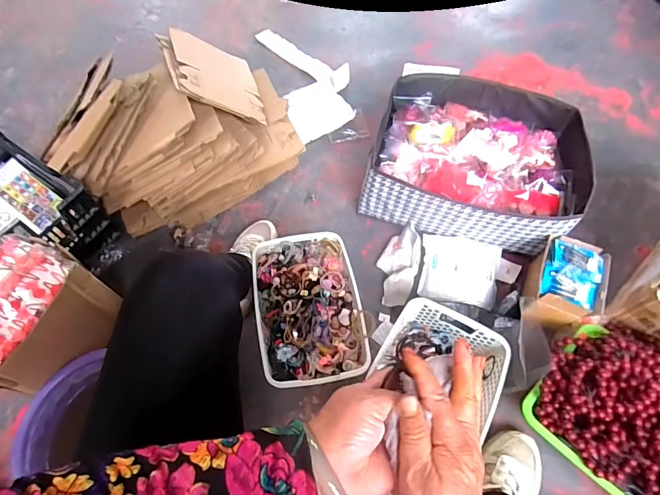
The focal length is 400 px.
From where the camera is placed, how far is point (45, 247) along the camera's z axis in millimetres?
667

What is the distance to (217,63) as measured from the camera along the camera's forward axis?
3.338 feet

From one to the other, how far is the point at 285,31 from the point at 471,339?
1143mm

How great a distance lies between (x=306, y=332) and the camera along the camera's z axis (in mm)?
759

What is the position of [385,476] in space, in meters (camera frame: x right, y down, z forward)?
(0.040, 0.174, 0.309)

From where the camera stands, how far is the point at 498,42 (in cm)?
135.2

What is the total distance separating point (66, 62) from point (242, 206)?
0.88m

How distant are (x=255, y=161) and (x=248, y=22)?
722 mm

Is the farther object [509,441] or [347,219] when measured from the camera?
[347,219]

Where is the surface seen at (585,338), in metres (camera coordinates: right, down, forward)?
(0.446, 0.161, 0.758)

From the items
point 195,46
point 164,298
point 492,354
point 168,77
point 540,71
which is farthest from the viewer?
point 540,71

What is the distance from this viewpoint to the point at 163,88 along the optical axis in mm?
869

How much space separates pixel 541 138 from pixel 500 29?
64.7cm

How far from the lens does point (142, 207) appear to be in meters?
0.91

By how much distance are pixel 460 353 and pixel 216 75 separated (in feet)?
2.96

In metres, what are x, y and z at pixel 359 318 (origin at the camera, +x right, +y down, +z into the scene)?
(0.052, 0.132, 0.756)

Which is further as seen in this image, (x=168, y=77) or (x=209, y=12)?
(x=209, y=12)

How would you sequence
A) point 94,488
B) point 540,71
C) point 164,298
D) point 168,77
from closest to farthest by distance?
1. point 94,488
2. point 164,298
3. point 168,77
4. point 540,71

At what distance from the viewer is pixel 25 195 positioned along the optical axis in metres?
0.89

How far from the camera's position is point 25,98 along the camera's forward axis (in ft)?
3.71

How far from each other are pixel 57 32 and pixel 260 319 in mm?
1373

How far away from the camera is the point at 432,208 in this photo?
825mm

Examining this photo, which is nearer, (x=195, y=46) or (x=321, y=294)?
(x=321, y=294)
